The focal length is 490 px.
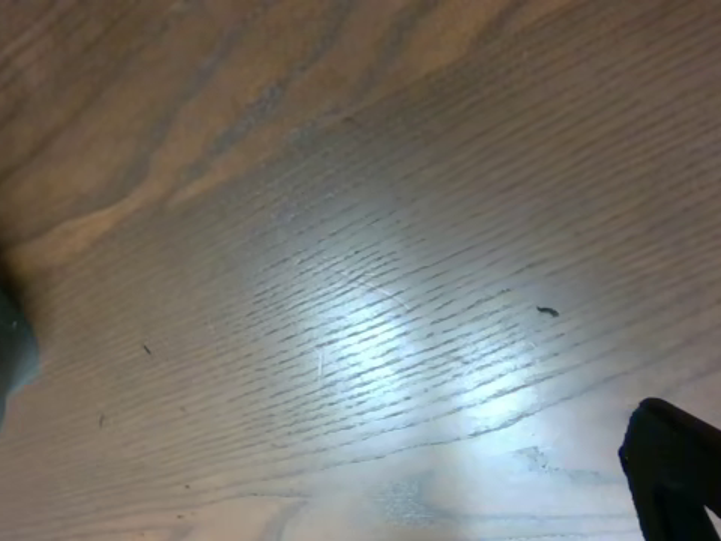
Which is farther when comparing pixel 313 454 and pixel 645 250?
pixel 313 454

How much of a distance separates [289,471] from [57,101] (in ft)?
0.721

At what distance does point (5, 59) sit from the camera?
7.74 inches

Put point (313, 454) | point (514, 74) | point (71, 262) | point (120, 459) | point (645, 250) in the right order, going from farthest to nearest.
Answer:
point (120, 459)
point (313, 454)
point (71, 262)
point (645, 250)
point (514, 74)

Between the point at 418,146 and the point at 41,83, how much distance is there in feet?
0.533

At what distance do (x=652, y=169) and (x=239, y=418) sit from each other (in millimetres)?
224

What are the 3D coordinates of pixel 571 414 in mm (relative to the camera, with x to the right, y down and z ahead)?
(98, 67, 233)

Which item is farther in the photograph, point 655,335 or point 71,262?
point 71,262

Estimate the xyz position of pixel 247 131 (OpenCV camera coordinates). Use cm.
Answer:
(-4.7, -5.7, 19.7)

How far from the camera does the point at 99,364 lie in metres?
0.260

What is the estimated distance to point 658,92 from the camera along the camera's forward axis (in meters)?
0.174

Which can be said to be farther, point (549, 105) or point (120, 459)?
point (120, 459)

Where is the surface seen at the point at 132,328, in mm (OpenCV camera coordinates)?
(-119, 30, 247)

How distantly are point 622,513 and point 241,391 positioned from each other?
0.205m

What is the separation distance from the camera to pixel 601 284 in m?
0.205

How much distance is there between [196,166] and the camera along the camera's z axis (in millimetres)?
206

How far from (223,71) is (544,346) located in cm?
17.8

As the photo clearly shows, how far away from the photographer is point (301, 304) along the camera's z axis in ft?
0.747

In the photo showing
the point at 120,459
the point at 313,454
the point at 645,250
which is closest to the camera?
the point at 645,250

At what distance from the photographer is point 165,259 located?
0.745ft

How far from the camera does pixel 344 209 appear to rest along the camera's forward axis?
0.675 ft

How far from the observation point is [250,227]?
0.215 m

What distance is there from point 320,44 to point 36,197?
154mm
